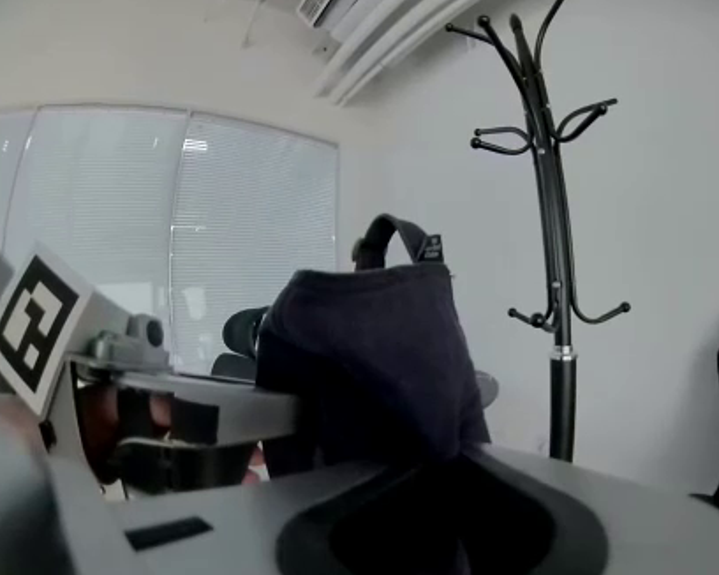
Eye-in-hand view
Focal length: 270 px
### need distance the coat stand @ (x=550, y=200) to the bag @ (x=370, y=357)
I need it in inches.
17.7 inches

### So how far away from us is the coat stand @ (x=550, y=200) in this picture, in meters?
0.368 meters

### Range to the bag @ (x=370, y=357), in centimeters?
10.4 centimeters

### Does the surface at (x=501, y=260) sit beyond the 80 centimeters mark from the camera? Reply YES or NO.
YES

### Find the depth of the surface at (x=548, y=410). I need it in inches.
34.8 inches

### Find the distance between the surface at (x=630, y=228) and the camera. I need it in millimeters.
617 millimeters

